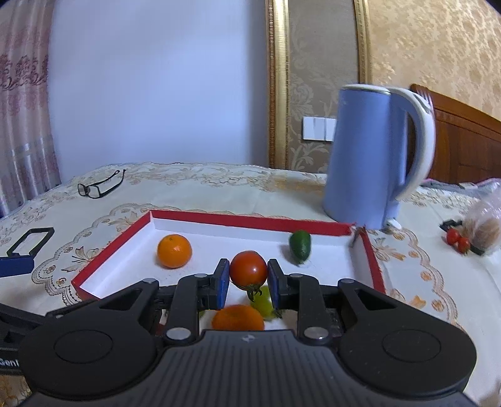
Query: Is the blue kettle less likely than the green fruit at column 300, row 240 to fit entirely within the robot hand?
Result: yes
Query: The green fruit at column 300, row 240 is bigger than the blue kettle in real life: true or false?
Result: false
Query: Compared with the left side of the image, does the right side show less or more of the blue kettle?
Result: more
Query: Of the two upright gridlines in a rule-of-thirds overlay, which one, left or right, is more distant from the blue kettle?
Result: left
